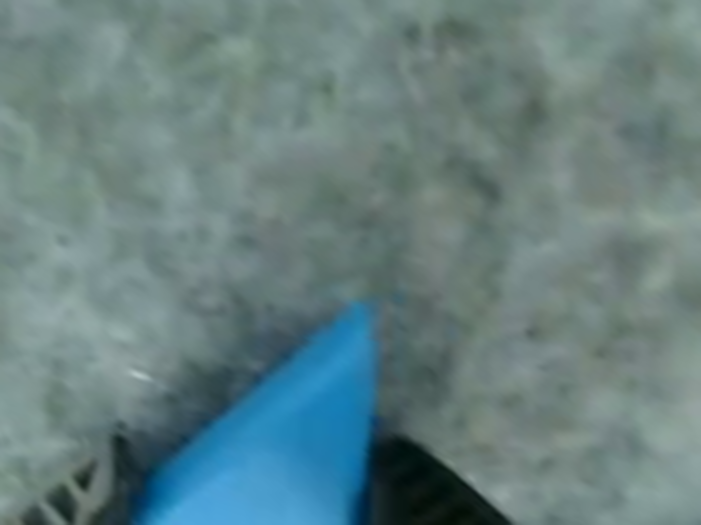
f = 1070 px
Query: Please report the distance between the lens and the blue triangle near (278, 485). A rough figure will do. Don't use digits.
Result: one hundred six millimetres
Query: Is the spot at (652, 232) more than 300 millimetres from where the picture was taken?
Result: no
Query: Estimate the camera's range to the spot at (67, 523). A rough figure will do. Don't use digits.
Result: one hundred millimetres
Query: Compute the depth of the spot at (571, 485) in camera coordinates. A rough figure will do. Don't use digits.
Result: one hundred twenty-three millimetres
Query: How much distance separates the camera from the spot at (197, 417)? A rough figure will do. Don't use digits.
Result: one hundred ten millimetres
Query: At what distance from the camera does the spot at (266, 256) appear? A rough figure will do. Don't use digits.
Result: one hundred three millimetres
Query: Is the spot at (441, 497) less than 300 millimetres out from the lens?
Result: yes
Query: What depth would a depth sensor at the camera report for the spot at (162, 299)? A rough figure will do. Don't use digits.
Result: one hundred three millimetres
